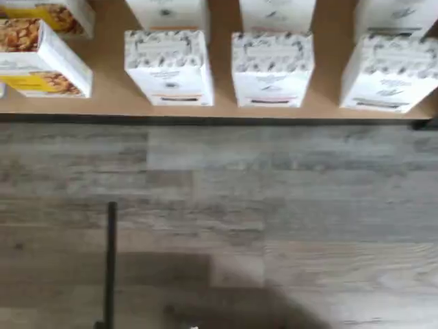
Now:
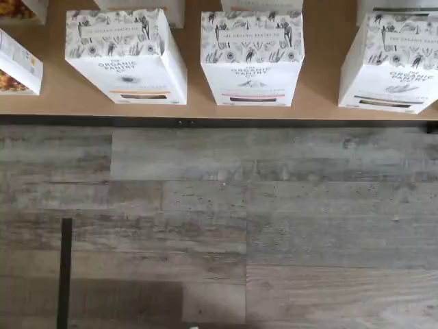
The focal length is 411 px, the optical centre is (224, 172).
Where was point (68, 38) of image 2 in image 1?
[127, 52]
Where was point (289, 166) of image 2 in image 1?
[299, 157]
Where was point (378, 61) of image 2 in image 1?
[371, 71]
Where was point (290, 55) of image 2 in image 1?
[302, 66]
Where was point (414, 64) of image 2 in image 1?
[399, 73]
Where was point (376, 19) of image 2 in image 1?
[370, 39]
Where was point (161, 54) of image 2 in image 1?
[201, 65]
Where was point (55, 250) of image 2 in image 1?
[102, 228]
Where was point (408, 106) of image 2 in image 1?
[397, 107]
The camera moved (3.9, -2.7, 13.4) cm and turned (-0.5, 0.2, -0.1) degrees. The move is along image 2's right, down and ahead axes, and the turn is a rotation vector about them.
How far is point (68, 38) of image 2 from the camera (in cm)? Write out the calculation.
In image 1: (127, 52)
Lens distortion: small
Without the rotation = (127, 52) rotated by (0.5, -0.2, 0.1) degrees = (125, 48)
Parallax in x = 125 - 68 = 57 px
Pixels from centre = 125 - 224 = -99 px
Depth = (focal length · move right - pixels from centre · move ahead) / parallax = (411 · 3.9 - (-99) · 13.4) / 57 = (1602.9 - (-1326.6)) / 57 = 2929.5 / 57 = 51.4 cm
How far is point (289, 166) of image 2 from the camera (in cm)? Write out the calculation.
In image 1: (299, 157)
Lens distortion: small
Without the rotation = (299, 157) rotated by (0.5, -0.2, 0.1) degrees = (298, 154)
Parallax in y = 154 - 166 = -12 px
Pixels from centre = 154 - 172 = -18 px
Depth = (focal length · move down - pixels from centre · move ahead) / parallax = (411 · (-2.7) - (-18) · 13.4) / (-12) = (-1109.7 - (-241.2)) / (-12) = -868.5 / (-12) = 72.4 cm
